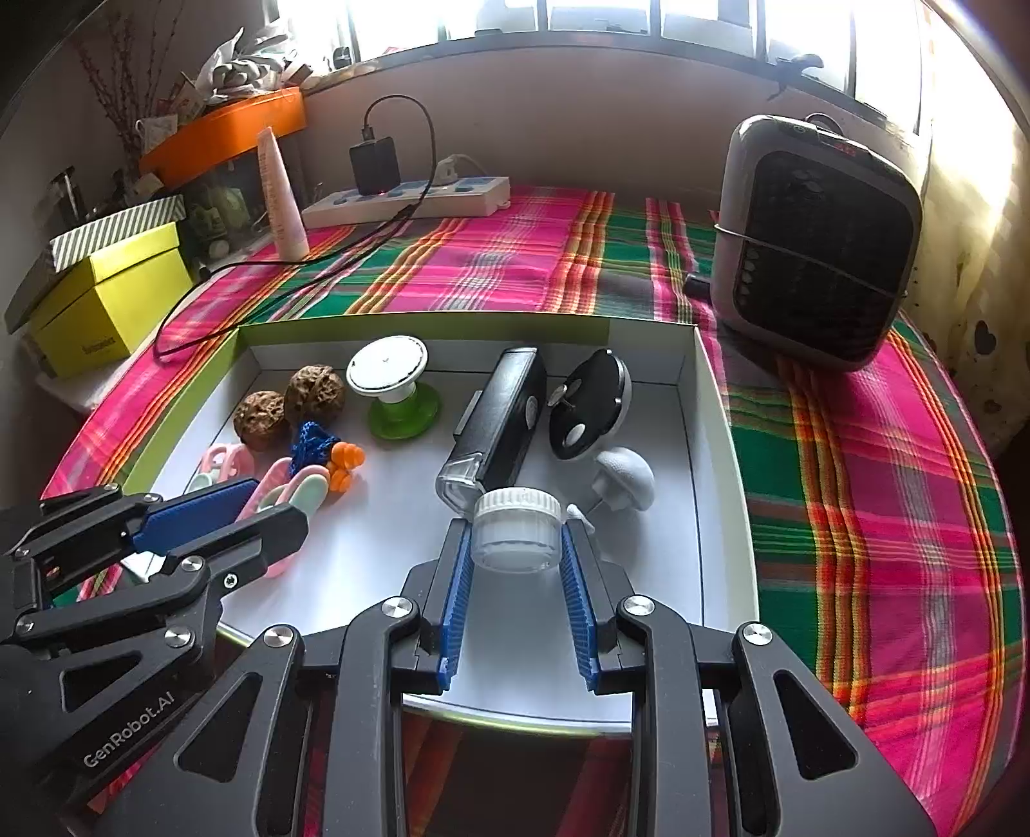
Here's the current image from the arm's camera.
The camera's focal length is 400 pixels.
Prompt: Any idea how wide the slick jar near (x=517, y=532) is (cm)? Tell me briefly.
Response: 2.6 cm wide.

